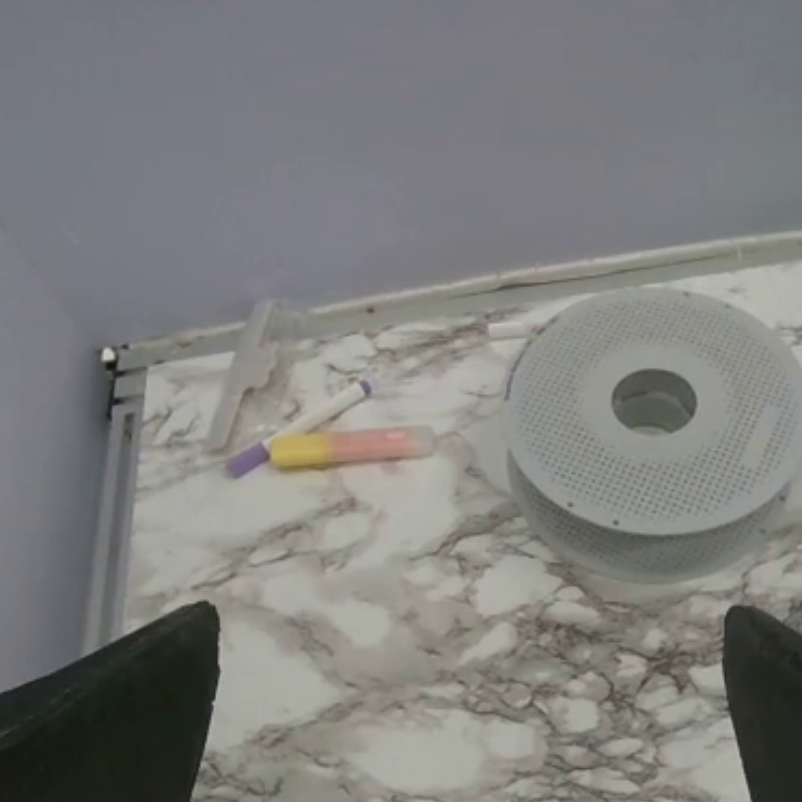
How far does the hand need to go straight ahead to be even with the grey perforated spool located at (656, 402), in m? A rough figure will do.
0.35 m
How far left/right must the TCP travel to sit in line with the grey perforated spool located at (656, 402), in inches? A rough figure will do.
right 4 in
